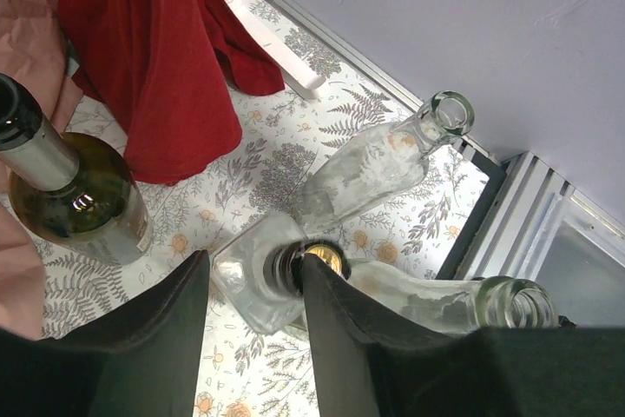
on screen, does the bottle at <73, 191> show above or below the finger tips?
above
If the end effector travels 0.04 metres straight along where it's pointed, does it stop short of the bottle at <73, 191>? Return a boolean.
true
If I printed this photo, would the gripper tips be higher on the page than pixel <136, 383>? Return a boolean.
true
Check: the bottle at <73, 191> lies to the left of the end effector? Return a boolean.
true
